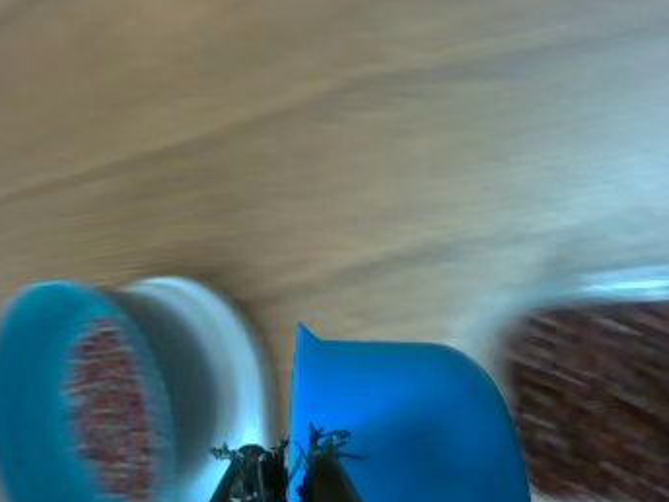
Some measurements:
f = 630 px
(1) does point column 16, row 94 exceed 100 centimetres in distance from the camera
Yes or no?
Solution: no
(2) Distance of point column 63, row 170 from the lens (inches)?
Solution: 20.0 inches
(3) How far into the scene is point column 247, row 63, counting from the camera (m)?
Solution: 0.413 metres
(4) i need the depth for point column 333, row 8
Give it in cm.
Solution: 38.1 centimetres
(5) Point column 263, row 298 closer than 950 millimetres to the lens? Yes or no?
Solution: yes
